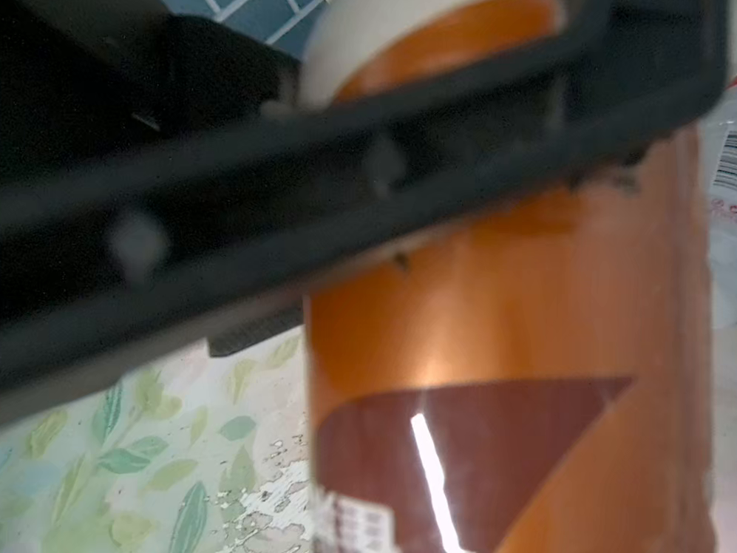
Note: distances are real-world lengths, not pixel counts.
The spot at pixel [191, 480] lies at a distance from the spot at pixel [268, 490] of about 6.2 centimeters.
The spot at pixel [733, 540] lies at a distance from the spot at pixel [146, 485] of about 36.3 centimeters.
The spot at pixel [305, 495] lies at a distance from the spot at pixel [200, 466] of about 8.6 centimeters.
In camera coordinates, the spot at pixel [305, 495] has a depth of 31.4 centimeters.
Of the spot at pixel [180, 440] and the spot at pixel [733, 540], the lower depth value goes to the spot at pixel [733, 540].
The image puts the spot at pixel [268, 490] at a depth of 32.8 centimeters.
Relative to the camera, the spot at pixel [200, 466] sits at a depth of 36.3 centimeters.
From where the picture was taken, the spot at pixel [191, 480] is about 36.3 centimeters away.
